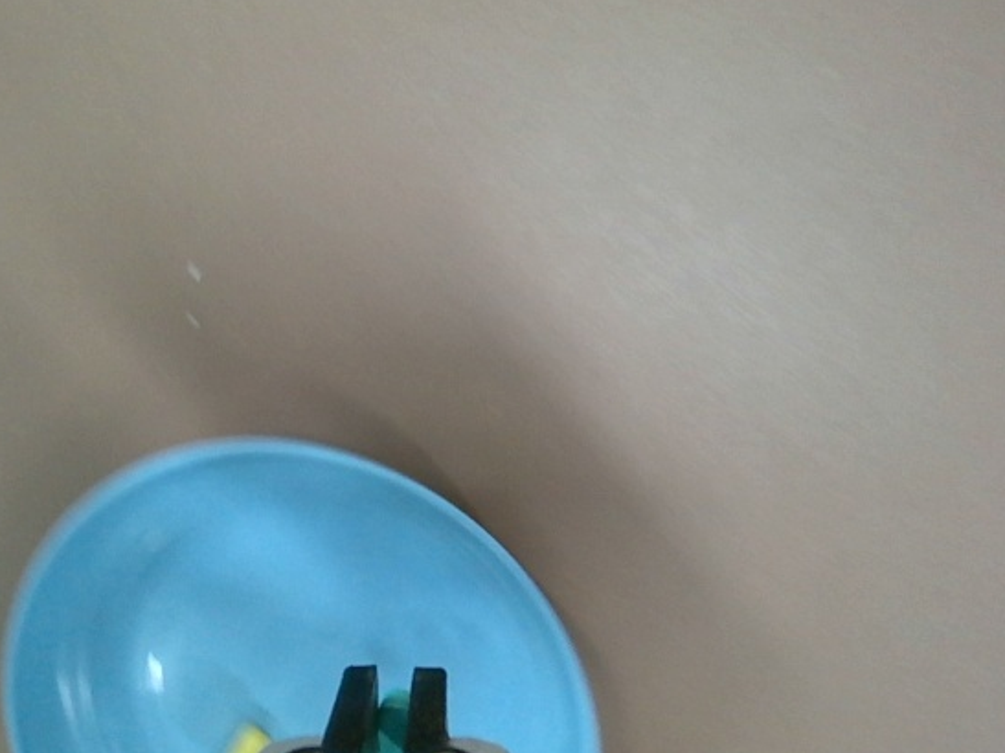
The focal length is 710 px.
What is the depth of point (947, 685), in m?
0.217
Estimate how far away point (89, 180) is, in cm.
23.2
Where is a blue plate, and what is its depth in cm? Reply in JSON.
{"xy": [201, 601], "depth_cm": 24.6}
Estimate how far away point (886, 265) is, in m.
0.199
